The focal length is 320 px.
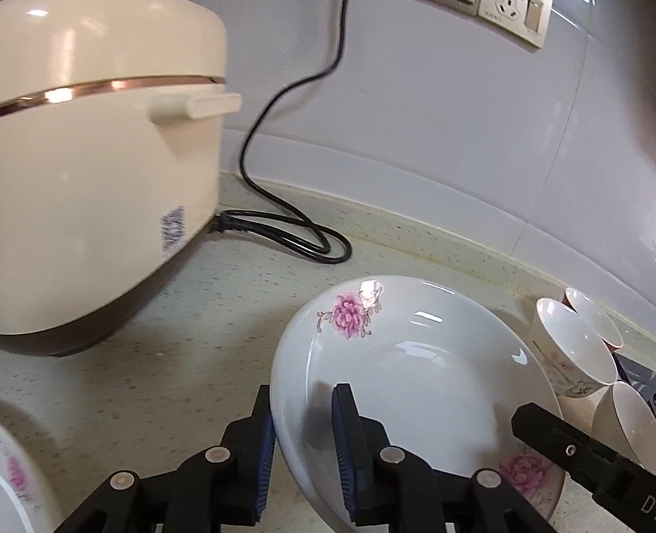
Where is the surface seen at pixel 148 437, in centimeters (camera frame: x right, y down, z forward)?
(-8.8, 8.2, 12.3)

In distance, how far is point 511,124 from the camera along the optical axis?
273 millimetres

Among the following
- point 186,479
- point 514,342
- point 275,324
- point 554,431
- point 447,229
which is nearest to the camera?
point 186,479

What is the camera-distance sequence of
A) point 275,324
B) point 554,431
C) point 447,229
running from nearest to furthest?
point 554,431
point 275,324
point 447,229

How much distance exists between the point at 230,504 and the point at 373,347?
11.1 cm

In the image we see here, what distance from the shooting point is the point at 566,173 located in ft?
0.932

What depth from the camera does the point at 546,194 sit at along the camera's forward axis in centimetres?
30.3

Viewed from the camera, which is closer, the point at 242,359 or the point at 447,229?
the point at 242,359

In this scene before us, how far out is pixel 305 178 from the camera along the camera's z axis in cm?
33.2

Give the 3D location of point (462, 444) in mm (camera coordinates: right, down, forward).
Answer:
(70, 86, 133)

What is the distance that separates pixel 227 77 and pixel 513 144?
0.302 m

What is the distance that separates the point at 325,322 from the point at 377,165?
22.1 centimetres

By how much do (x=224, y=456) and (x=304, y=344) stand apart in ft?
0.237

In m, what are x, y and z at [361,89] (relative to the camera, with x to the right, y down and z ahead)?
(0.035, -0.175, 0.280)

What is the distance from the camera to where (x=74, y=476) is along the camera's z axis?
9.0 cm

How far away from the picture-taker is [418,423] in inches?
5.36

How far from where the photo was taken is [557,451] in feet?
0.356

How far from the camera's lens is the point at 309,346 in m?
0.137

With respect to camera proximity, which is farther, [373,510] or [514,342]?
[514,342]

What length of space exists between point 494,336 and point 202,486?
0.566ft

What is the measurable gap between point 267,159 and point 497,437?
31.7 cm

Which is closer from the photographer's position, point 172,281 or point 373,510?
point 373,510

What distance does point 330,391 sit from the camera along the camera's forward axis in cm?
12.8
